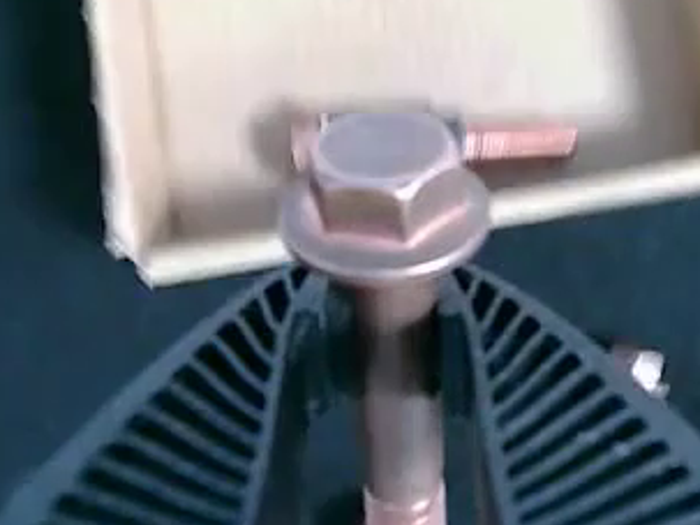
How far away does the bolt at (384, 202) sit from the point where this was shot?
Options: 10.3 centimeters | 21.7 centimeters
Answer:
10.3 centimeters
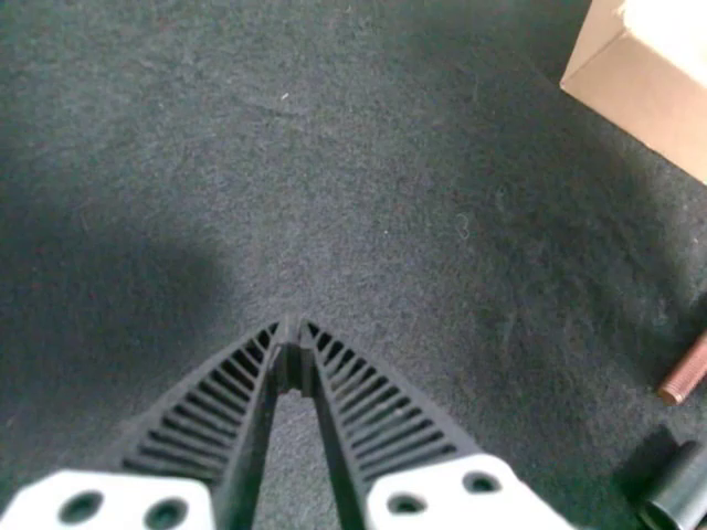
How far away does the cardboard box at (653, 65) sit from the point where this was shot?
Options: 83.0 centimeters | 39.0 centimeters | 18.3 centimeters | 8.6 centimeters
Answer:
18.3 centimeters
